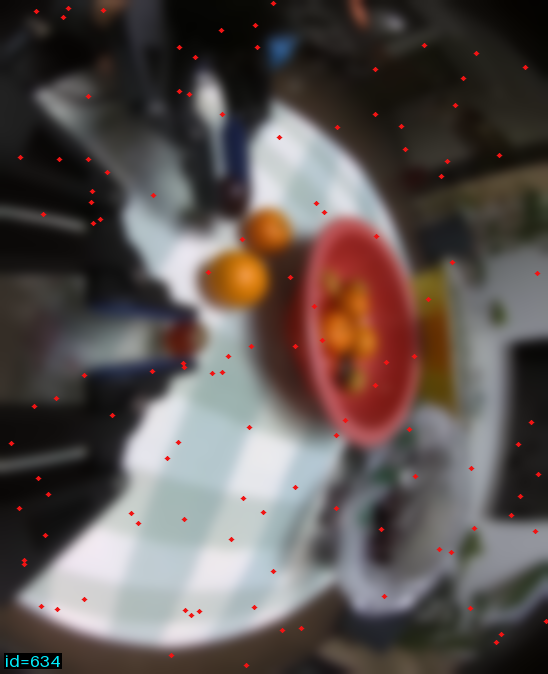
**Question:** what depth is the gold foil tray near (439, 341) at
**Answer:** 23.4 centimetres.

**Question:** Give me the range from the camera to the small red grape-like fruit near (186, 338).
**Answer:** 11.0 centimetres.

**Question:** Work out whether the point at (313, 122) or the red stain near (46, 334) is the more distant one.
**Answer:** The point at (313, 122).

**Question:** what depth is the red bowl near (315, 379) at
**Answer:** 14.8 centimetres.

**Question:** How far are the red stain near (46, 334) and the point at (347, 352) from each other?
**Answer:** 23.9 centimetres.

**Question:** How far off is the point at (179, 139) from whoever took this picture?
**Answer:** 9.6 centimetres.

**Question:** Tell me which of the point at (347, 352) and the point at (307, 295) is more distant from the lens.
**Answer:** The point at (347, 352).

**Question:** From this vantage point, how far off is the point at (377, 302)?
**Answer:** 27.0 centimetres.

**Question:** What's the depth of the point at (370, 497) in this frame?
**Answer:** 17.7 centimetres.

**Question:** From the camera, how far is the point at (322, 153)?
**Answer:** 29.1 centimetres.

